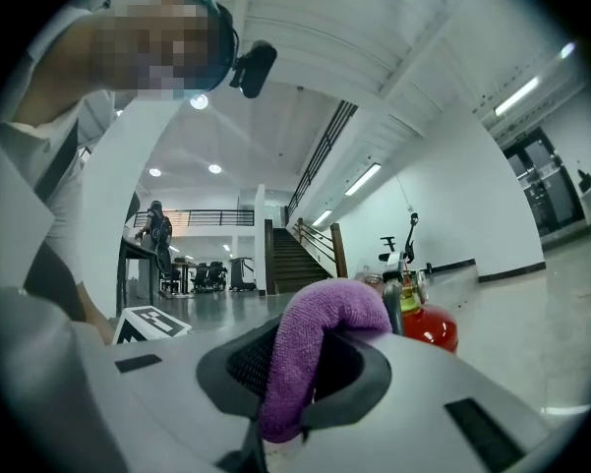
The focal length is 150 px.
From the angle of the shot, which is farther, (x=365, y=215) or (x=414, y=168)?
(x=365, y=215)

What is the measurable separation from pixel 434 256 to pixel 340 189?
2.81m

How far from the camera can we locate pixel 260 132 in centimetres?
523.7

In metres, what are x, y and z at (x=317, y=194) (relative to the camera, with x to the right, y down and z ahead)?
(0.568, -1.125, 3.832)

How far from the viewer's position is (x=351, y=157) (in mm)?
2610

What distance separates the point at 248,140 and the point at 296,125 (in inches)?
80.81

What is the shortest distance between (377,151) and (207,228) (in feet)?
21.45

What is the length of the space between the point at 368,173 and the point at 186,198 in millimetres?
7586

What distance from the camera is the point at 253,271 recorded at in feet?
14.47

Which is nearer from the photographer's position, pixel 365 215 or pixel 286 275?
pixel 286 275

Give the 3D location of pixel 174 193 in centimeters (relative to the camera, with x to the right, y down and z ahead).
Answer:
(-590.2, -216.3, 601.3)

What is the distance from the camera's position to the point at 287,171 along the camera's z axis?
302.16 inches

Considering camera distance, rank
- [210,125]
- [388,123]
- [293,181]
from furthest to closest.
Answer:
[293,181] > [210,125] > [388,123]

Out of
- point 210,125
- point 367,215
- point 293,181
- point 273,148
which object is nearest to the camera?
point 367,215

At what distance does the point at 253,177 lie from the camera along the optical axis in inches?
284.86

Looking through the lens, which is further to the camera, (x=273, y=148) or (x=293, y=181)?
(x=293, y=181)

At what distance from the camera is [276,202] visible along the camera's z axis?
834.4 cm

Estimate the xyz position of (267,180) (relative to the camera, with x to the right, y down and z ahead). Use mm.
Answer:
(-1433, -2914, 7413)

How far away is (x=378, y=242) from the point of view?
10.733ft

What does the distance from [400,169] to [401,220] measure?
1093 millimetres

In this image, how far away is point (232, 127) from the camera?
4.77 metres

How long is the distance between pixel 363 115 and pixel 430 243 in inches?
95.48

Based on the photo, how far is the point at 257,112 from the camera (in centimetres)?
441.6
